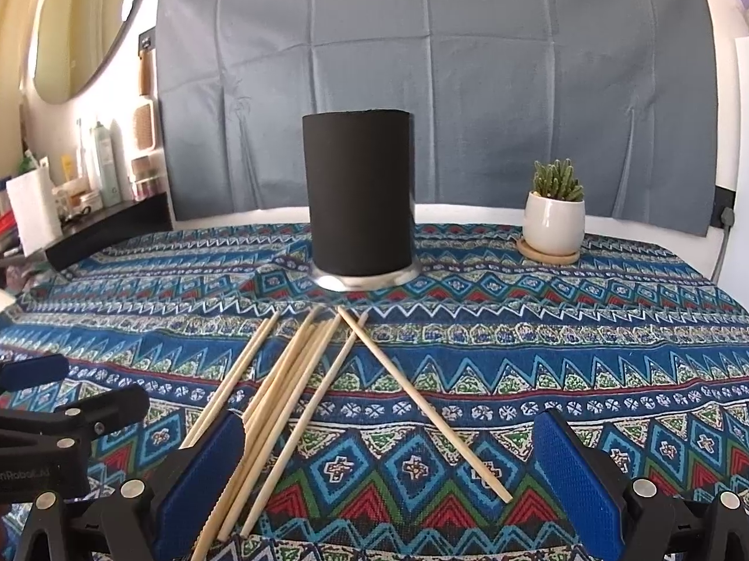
<question>checking depth order, the black cylindrical holder or the stick at pixel (405, 383) nearer the camera?</question>
<answer>stick</answer>
<question>How wide does the black cylindrical holder measure in cm? Digits only.</question>
<answer>9.6</answer>
<question>Tell me the distance between the camera and the small potted plant. (Unit: cm) Digits only.</question>
<answer>36.2</answer>
